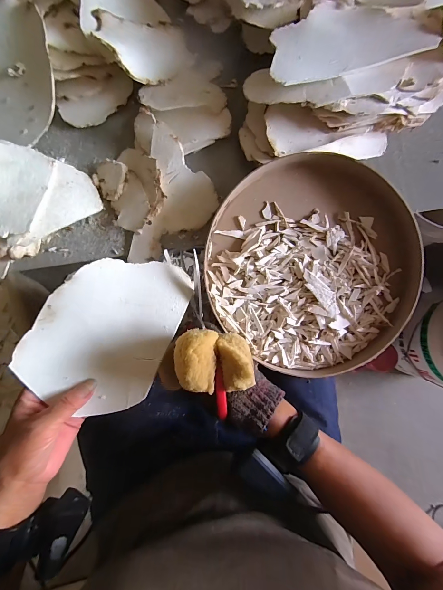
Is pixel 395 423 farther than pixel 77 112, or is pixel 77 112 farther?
pixel 395 423

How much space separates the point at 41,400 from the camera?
280mm

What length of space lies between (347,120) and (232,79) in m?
0.195

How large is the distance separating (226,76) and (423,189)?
0.357 m

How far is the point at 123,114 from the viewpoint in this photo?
0.419 metres

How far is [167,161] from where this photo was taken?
1.302 feet

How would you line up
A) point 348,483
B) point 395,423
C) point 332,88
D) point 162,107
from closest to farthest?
point 348,483
point 332,88
point 162,107
point 395,423

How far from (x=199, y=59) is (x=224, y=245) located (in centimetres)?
30.2

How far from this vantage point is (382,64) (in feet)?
1.158

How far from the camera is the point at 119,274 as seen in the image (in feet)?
0.964

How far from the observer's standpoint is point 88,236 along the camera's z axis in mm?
407

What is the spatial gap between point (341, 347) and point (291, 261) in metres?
0.149

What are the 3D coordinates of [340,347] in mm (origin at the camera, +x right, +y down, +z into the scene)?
(178, 79, 409)

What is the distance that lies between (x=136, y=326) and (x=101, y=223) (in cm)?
20.0

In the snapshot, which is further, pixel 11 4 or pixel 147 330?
pixel 11 4

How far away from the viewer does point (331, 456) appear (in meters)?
0.272

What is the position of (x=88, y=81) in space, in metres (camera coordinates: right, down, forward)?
(-0.199, -0.318, 0.406)

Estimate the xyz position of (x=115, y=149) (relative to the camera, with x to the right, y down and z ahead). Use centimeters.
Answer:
(-16.1, -22.2, 41.5)

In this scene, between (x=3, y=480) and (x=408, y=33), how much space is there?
2.230 ft

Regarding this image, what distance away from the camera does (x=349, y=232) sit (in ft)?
1.343

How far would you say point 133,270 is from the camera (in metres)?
0.298

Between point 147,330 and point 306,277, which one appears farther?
point 306,277

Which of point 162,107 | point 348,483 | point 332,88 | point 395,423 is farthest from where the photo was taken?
point 395,423
